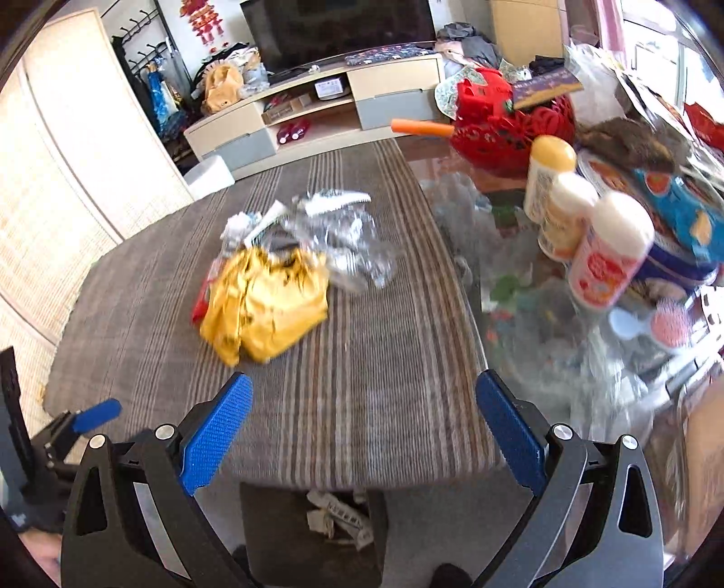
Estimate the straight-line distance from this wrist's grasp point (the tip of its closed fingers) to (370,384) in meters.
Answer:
0.094

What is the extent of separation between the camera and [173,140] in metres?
1.426

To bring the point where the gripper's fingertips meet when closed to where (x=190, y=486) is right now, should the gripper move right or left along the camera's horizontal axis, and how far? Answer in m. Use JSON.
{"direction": "left", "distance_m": 0.050}

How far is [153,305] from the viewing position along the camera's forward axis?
0.356 m

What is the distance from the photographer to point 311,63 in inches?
49.52

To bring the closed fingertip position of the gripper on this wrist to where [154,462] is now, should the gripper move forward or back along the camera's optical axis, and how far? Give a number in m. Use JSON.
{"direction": "back", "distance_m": 0.080}

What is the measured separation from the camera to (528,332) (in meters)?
0.280

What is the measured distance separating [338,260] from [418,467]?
179 mm

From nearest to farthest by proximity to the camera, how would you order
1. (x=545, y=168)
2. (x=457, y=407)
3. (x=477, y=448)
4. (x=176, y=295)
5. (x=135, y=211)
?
(x=477, y=448), (x=457, y=407), (x=545, y=168), (x=176, y=295), (x=135, y=211)

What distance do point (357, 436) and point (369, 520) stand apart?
369mm

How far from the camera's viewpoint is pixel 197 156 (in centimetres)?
132.8

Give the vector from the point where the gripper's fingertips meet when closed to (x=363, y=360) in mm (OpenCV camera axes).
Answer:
(0, 17, 102)

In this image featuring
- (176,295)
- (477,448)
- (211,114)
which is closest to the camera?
(477,448)

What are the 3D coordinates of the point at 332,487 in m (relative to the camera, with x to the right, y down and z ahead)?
(-0.022, 0.144, 0.175)

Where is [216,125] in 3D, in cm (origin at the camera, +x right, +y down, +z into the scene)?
(-82.4, -97.6, 120.3)

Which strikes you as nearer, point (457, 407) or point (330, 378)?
point (457, 407)

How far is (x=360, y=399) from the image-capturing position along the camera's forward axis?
0.211 meters

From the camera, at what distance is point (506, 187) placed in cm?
34.5

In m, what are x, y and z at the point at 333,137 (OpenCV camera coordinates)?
(-0.153, -0.887, 1.359)

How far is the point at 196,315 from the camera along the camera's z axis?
280 mm

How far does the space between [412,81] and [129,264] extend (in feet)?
4.704

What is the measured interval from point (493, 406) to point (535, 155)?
26.7 cm

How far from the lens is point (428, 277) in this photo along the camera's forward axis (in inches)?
10.44

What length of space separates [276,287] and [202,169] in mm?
1458

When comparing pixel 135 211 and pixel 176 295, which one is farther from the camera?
pixel 135 211

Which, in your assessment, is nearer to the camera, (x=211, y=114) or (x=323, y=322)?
(x=323, y=322)

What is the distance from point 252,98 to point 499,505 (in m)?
1.846
